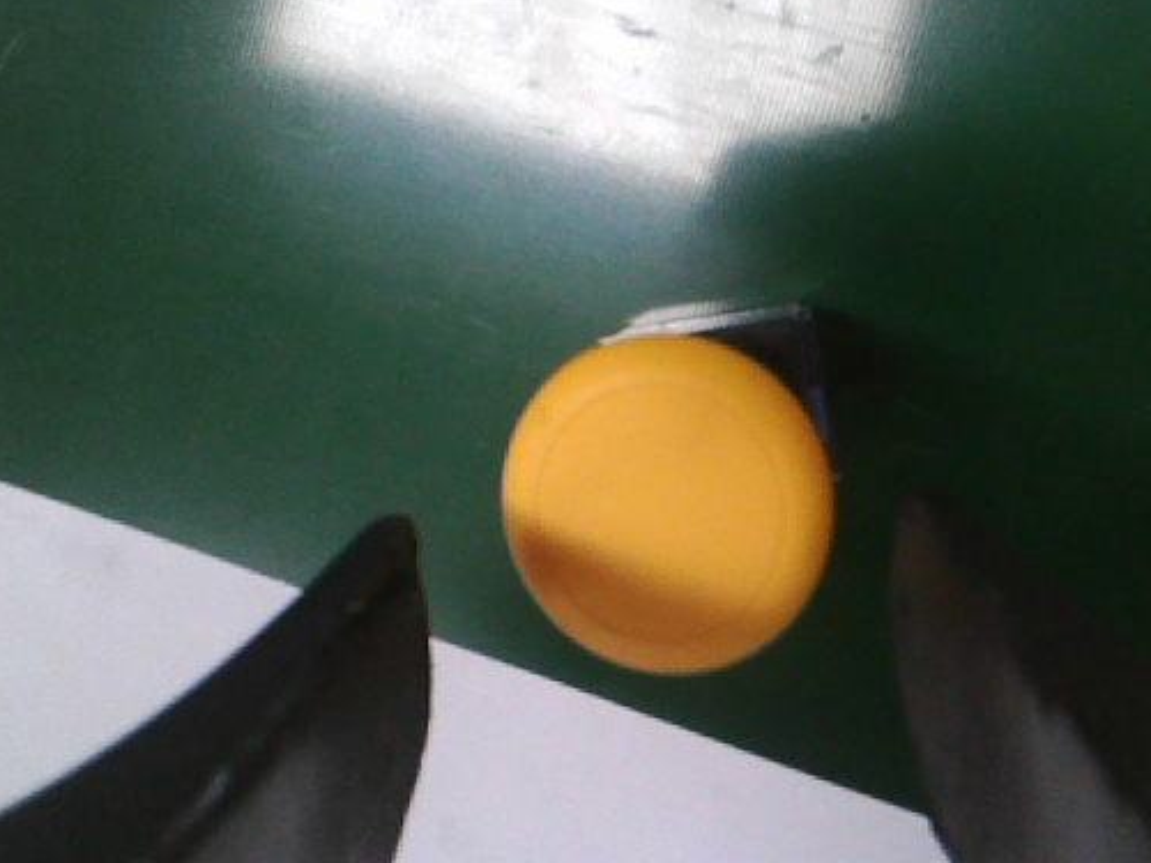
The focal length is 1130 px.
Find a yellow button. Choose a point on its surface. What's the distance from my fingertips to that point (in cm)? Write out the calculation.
Where the fingertips would meet: at (676, 595), depth: about 11.7 cm
Yellow button: at (666, 466), depth: about 11.7 cm
Forward = object depth - fingertip depth = 11.7 - 11.7 = 0.0 cm
Right of the fingertips: about -0.1 cm
Down from the fingertips: about -1.3 cm
Total distance = sqrt(forward^2 + right^2 + down^2) = sqrt(0.0^2 + (-0.1)^2 + (-1.3)^2) = 1.3 cm
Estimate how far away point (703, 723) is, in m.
0.21
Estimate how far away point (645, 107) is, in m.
0.20
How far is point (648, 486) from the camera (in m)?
0.12
